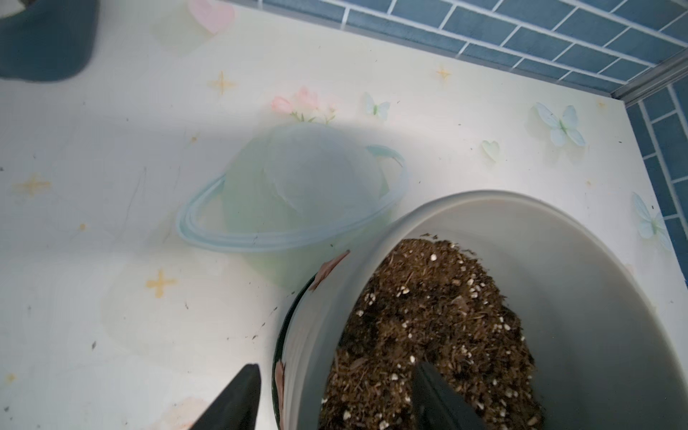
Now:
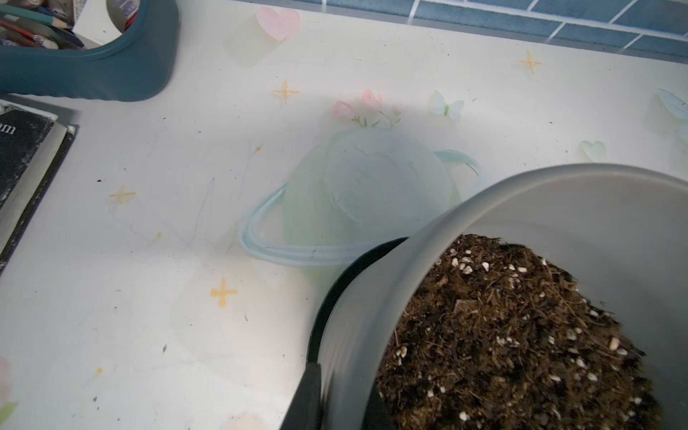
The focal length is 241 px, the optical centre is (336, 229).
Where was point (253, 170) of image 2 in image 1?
[189, 160]
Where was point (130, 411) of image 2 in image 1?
[54, 415]
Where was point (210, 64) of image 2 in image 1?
[137, 50]
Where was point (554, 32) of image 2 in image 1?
[461, 49]
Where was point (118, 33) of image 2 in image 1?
[22, 7]
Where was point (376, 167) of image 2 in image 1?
[314, 159]
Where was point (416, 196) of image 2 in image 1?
[351, 185]
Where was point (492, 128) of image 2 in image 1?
[414, 127]
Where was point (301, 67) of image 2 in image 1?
[239, 60]
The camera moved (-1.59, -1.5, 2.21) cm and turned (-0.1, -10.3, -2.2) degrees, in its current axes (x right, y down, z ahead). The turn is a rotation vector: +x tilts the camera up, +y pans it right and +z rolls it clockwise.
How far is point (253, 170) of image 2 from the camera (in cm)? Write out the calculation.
Same point in image 1: (189, 160)
Lens distortion: small
Corrected for the turn = (189, 160) rotated by (0.1, 10.3, 2.2) degrees = (245, 161)
Shift in y = 161 - 170 = -9 px, too small to triangulate
Depth ≈ 25.4 cm
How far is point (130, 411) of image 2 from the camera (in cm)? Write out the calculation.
Same point in image 1: (54, 415)
Lens distortion: small, but non-square pixels can throw off triangulation
Depth ≈ 19.9 cm
